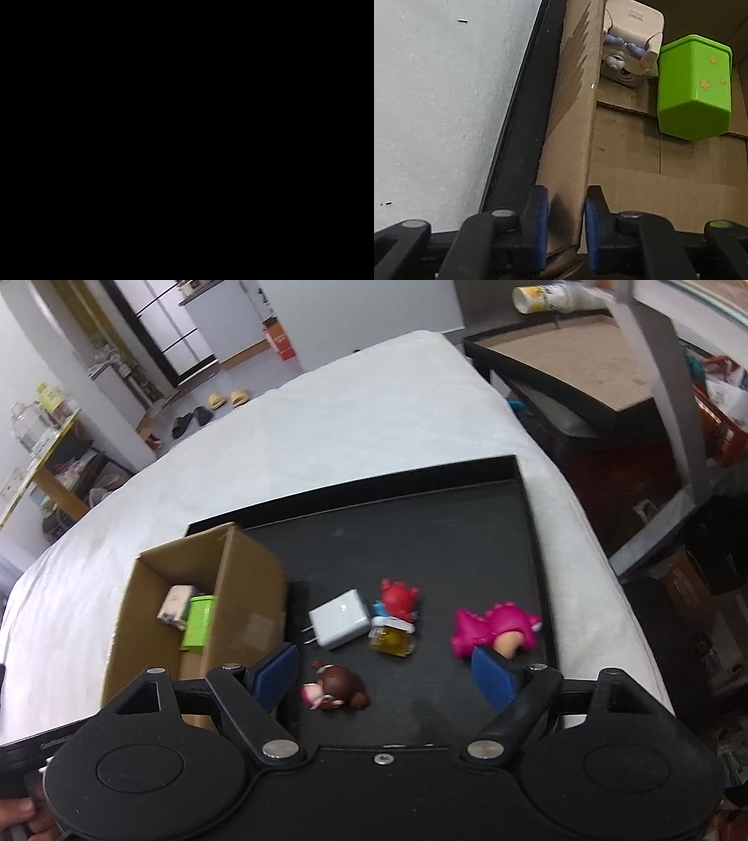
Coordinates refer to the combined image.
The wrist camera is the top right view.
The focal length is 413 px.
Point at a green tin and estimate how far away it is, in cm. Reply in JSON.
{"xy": [694, 88], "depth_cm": 22.8}
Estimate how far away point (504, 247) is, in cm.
9.5
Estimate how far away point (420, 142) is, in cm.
22.3
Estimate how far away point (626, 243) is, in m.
0.098
